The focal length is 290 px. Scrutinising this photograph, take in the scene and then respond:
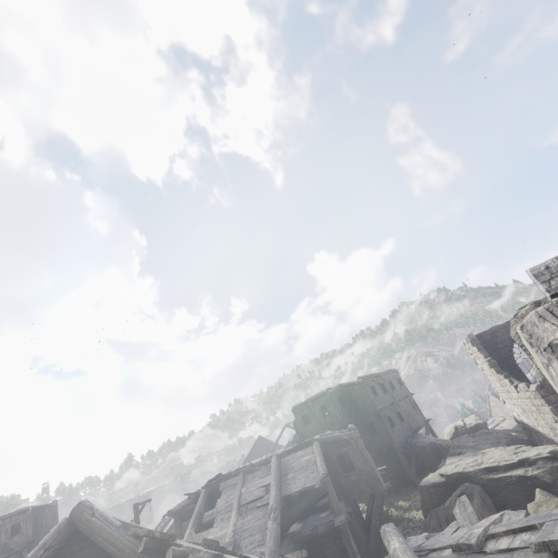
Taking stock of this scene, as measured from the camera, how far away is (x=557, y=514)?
18.9 ft

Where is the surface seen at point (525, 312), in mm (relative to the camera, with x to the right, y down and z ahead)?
(1815, 256, 2150)

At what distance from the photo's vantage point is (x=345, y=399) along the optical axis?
2676cm

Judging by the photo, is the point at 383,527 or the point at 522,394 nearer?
the point at 383,527

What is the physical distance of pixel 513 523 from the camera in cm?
593

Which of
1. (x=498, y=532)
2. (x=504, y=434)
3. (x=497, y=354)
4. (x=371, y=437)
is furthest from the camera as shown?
(x=371, y=437)

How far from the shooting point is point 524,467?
14.2 meters

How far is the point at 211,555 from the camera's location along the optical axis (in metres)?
5.03

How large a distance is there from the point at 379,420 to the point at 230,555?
73.5 feet

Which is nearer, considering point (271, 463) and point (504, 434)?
point (271, 463)

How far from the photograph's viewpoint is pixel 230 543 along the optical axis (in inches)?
477

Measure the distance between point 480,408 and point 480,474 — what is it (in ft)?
174

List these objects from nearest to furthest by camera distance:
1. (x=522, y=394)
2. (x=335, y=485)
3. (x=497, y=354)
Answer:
(x=335, y=485)
(x=522, y=394)
(x=497, y=354)

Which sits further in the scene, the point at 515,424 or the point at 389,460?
the point at 515,424

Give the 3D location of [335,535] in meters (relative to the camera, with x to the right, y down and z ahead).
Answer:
(2.84, 12.91, 14.51)

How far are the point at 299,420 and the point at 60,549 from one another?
23.6 m

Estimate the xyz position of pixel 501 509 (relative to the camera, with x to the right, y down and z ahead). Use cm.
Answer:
(1089, 1136, 1430)

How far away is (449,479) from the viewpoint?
616 inches

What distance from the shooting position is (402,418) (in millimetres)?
27277

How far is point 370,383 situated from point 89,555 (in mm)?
24527

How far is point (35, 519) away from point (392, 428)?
37639 mm

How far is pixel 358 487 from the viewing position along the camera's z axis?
15.3 metres

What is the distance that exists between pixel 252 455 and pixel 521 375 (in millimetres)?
42225
